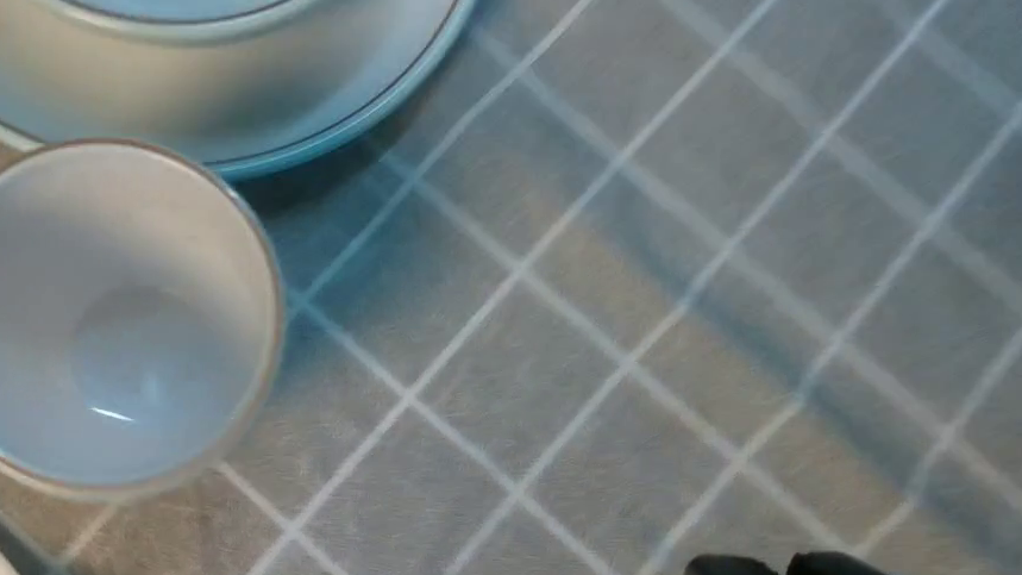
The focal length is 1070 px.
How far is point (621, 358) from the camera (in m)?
0.296
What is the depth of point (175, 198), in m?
0.235
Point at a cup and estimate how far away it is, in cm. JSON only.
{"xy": [104, 312], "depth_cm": 28.0}
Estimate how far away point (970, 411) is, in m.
0.299
